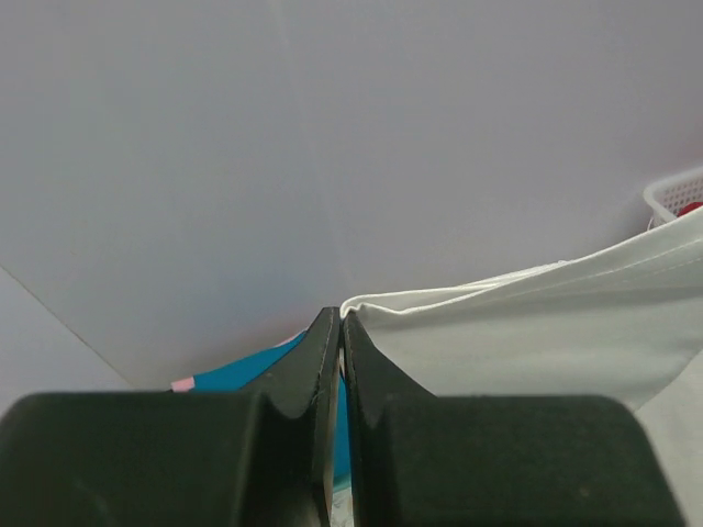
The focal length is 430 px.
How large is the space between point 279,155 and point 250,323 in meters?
0.280

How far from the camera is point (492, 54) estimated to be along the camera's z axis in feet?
1.536

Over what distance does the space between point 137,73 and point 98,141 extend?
0.080 metres

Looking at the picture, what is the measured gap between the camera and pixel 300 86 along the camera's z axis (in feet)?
1.444

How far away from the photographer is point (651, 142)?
24.08 inches

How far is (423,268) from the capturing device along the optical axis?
0.672 meters

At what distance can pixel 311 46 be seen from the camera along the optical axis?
0.418 meters

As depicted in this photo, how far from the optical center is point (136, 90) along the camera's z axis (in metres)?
0.401

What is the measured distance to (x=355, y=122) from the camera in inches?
18.96

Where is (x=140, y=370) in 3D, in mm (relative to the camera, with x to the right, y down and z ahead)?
(-312, 158, 658)

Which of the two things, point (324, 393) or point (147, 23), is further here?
point (147, 23)

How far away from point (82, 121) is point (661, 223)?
0.791m

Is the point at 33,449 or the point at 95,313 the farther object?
the point at 95,313

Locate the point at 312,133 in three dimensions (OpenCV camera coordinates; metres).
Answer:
(-0.034, -0.148, 0.477)

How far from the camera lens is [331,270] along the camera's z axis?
2.060 ft

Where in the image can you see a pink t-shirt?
(182, 384)

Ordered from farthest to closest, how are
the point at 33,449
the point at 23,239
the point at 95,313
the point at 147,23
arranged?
the point at 95,313 → the point at 23,239 → the point at 147,23 → the point at 33,449

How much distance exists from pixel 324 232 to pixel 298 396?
0.504 meters
